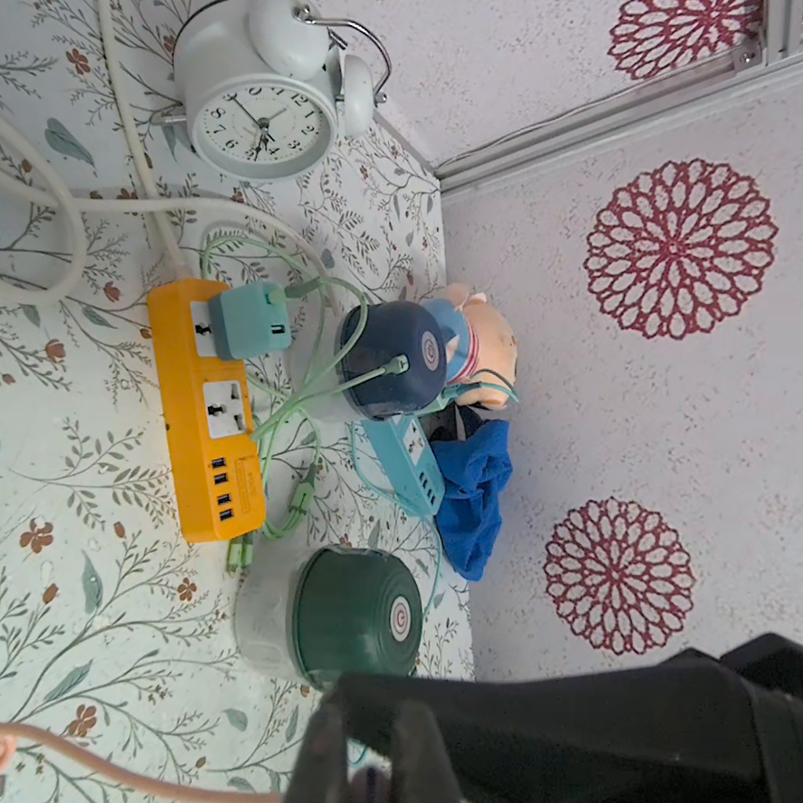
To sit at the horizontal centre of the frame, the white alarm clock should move right.
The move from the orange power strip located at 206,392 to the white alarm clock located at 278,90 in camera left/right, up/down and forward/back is 5 centimeters to the right, 17 centimeters up and 1 centimeter back.
